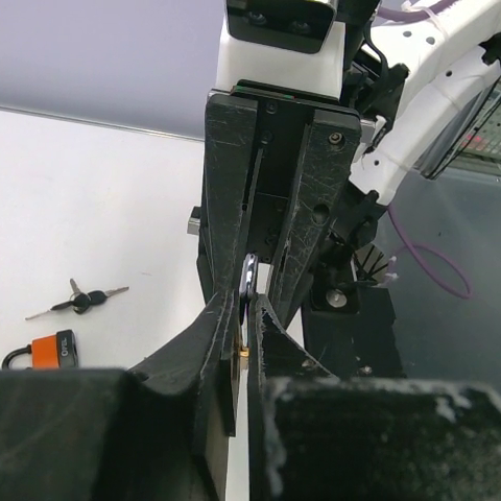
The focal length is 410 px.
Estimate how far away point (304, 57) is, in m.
0.183
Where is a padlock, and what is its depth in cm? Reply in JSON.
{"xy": [52, 352], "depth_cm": 43.1}
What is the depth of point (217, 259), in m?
0.188
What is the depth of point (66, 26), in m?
0.630
